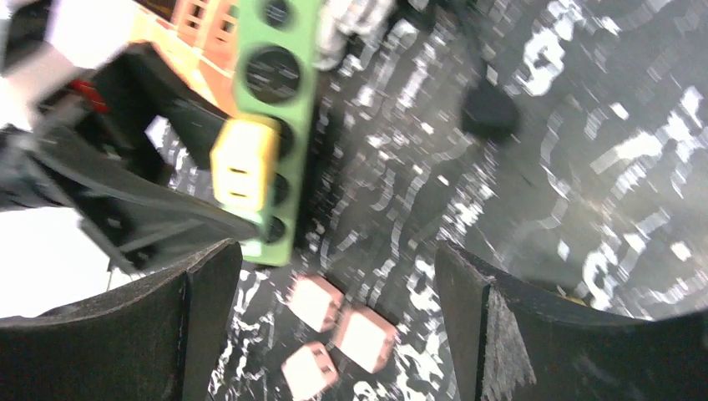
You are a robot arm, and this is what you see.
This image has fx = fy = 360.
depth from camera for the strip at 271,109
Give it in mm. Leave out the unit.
220
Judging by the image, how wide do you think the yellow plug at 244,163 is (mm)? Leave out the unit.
38
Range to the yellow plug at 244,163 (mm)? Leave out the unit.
197
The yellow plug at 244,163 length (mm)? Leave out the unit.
59
